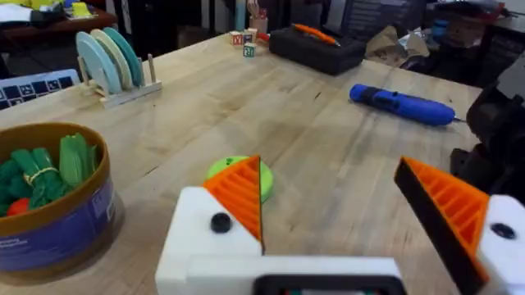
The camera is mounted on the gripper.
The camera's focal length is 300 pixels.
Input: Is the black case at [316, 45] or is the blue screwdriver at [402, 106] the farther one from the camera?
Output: the black case
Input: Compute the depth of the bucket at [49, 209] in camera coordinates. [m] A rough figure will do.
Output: 0.23 m
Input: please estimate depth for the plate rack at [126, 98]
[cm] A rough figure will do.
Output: 57 cm
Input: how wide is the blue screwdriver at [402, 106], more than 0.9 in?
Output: yep
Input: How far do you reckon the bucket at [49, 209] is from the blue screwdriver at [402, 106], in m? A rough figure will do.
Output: 0.60 m
